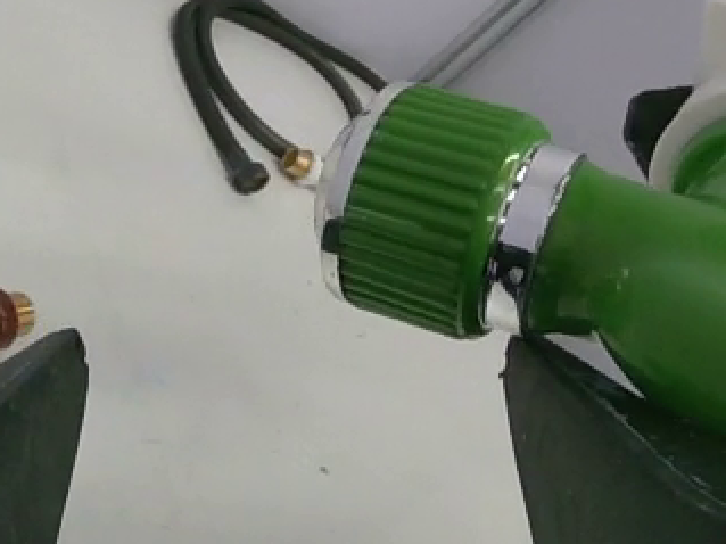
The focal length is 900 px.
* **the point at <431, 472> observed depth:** 591 millimetres
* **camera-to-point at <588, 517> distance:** 112 millimetres
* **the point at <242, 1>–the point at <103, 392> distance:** 460 millimetres
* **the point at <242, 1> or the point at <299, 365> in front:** The point at <299, 365>
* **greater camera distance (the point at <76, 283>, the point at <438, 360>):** The point at <438, 360>
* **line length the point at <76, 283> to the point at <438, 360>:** 327 millimetres
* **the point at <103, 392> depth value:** 413 millimetres
